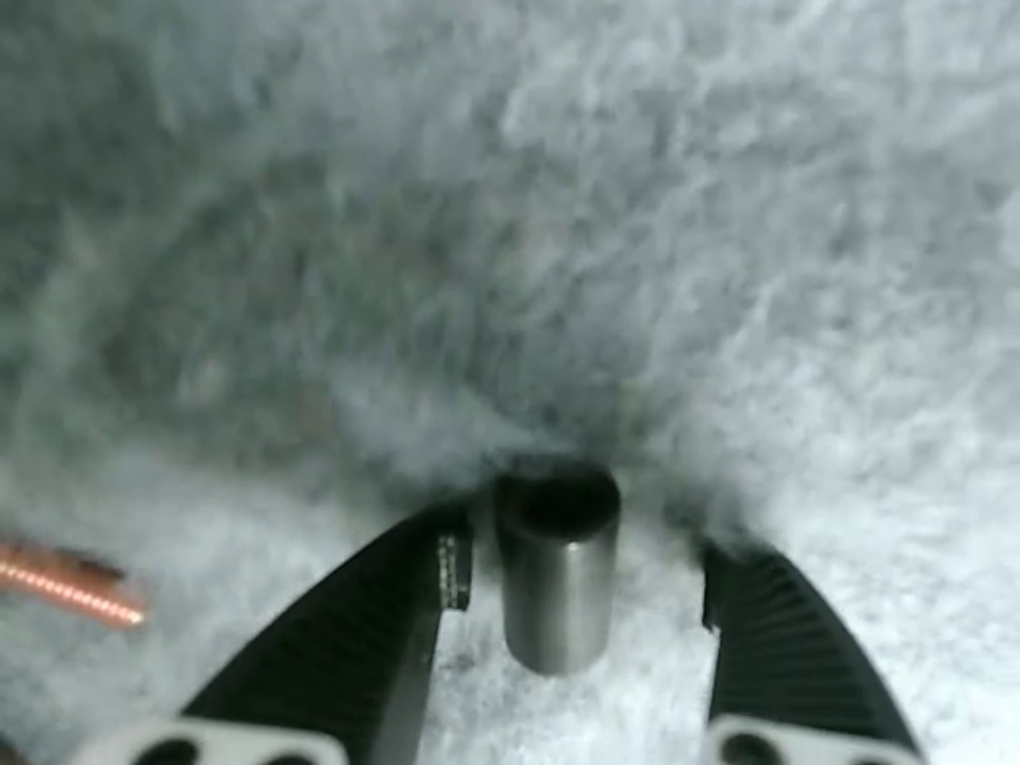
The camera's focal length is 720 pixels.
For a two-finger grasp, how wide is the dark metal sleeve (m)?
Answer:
0.017
